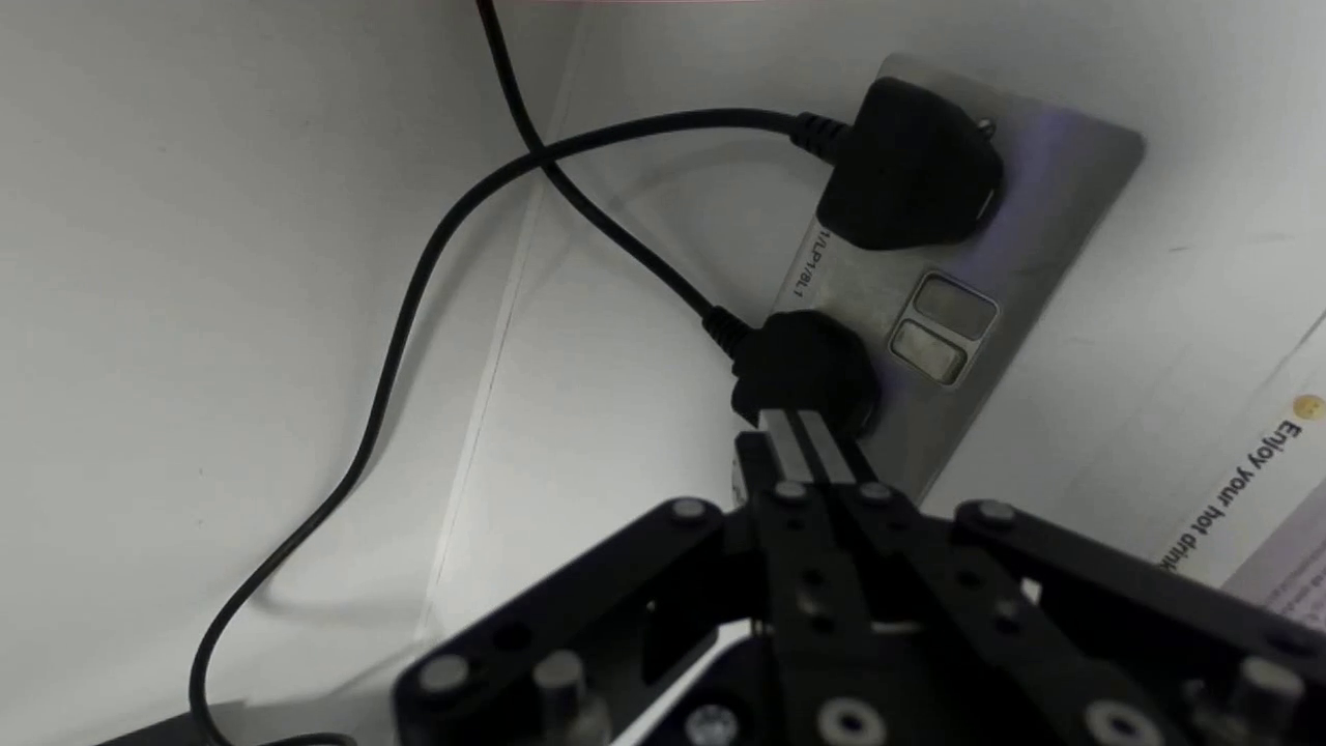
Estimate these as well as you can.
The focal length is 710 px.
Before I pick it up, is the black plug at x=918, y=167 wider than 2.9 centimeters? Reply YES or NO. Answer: YES.
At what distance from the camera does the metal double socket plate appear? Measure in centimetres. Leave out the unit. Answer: 23.5
